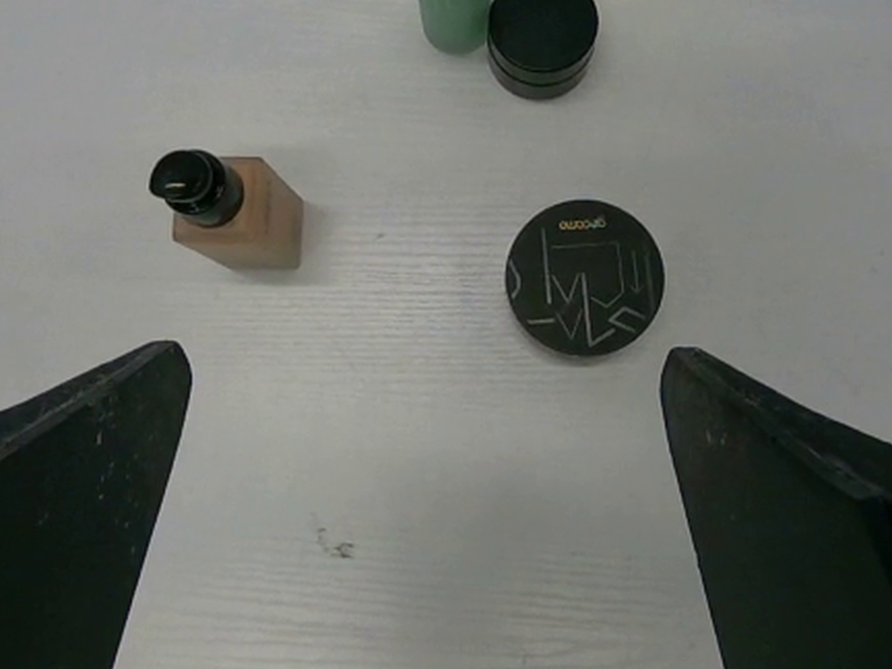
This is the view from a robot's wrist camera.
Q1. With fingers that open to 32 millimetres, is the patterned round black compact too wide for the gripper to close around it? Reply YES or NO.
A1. YES

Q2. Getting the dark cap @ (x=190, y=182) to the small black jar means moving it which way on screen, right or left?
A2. right

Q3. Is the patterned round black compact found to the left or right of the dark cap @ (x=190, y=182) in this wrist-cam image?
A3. right

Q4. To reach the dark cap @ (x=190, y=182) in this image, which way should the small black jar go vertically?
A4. down

